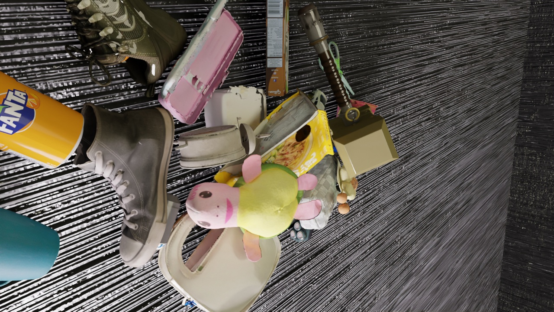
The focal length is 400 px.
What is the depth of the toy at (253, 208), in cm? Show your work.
Opposite edges: (186, 201), (320, 209)
Actual size ≈ 23.2 cm
Size in pixels = sqrt((320 - 186)^2 + (209 - 201)^2) = 134 px
Depth = focal length * actual size / size in pixels = 400 * 23.2 / 134 = 69.3 cm
